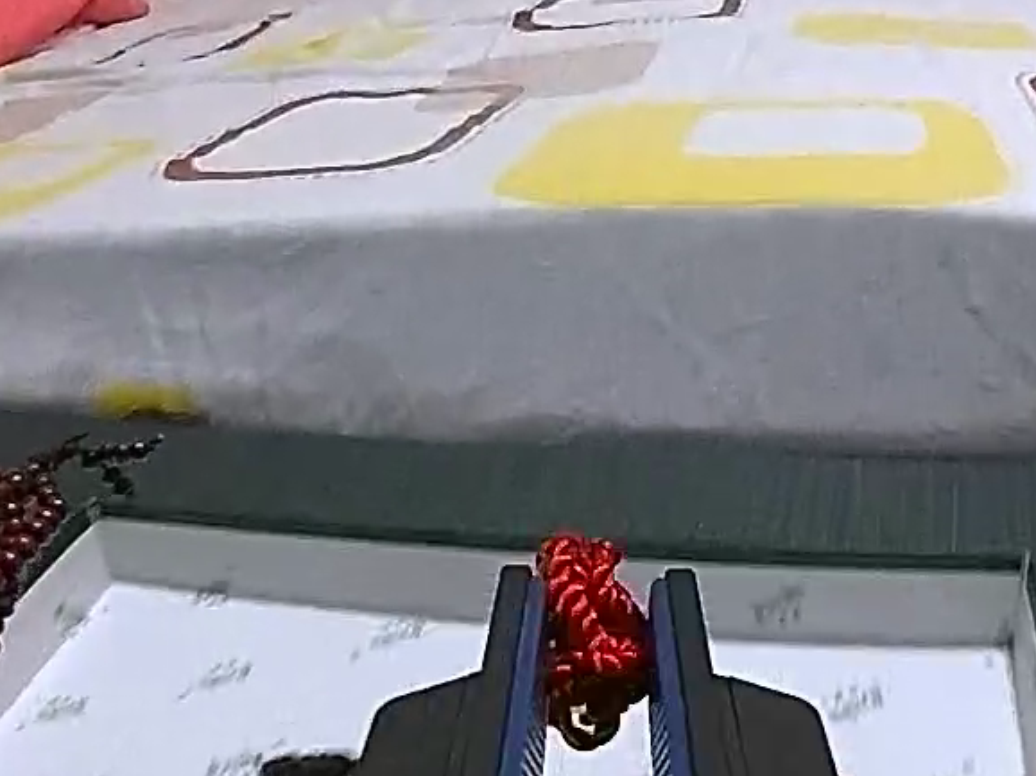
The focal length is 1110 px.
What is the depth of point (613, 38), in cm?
94.5
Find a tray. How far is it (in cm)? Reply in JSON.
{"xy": [165, 660], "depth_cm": 34.9}
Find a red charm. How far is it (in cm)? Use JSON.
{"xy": [594, 676], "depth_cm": 11.4}
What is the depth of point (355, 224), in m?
0.55
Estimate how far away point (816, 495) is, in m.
0.45
